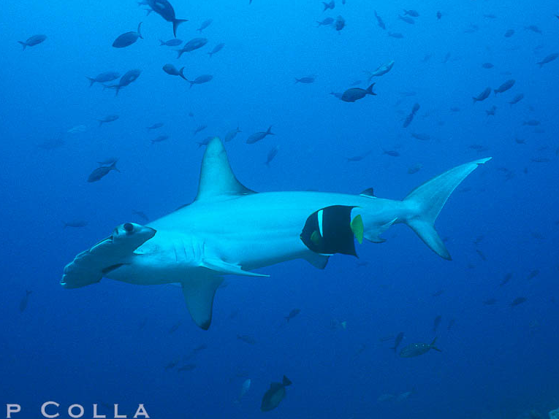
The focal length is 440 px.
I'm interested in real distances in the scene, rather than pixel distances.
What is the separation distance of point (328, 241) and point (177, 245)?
4.32 ft

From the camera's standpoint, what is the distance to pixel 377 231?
3.69m

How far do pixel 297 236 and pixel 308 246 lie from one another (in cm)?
139

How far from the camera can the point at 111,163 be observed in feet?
26.1

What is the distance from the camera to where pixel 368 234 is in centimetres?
363

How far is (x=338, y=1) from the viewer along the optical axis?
4214cm

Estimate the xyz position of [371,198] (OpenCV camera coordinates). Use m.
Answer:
(0.77, -0.09, 3.79)

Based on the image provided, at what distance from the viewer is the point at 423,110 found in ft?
170

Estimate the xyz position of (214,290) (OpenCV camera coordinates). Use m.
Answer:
(-0.55, 0.69, 3.68)

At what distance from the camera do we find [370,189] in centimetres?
400

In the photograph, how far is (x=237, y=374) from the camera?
37.4ft

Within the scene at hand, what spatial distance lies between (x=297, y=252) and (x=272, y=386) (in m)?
2.30

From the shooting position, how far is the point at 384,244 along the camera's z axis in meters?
42.6

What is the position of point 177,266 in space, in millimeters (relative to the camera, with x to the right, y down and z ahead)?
(-683, 380, 2868)

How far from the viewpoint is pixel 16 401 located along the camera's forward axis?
32.2 meters
